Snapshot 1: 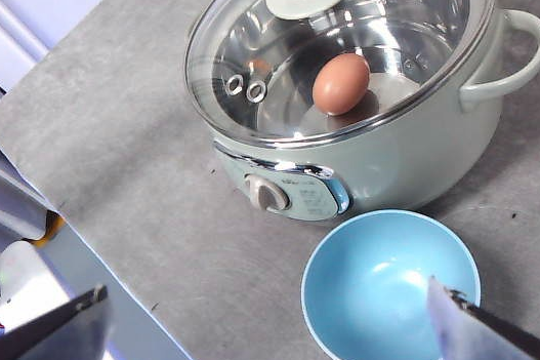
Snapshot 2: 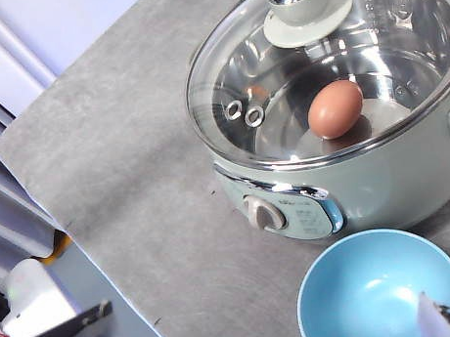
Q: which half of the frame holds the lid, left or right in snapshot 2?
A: right
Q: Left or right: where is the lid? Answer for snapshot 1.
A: right
